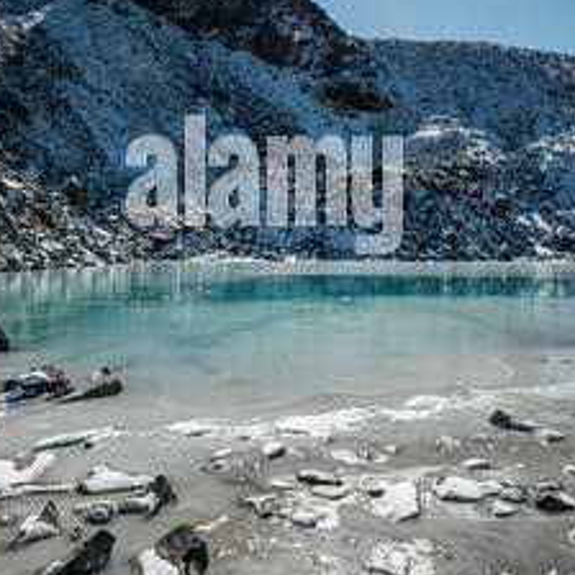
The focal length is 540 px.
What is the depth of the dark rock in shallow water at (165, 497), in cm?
377.5
